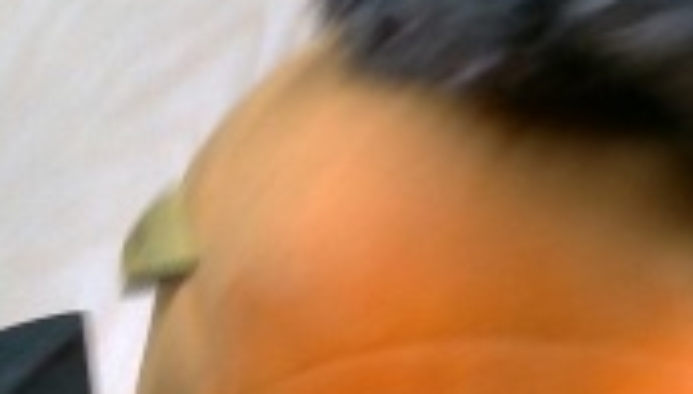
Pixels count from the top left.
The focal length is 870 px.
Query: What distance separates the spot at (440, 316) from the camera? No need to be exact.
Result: 85 millimeters.
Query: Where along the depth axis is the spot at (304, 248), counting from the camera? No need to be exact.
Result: 92 millimeters.
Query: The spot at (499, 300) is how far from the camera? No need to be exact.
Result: 84 millimeters.
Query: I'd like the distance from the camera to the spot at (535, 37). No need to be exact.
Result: 88 millimeters.
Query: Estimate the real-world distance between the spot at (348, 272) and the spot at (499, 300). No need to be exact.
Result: 16 millimeters.
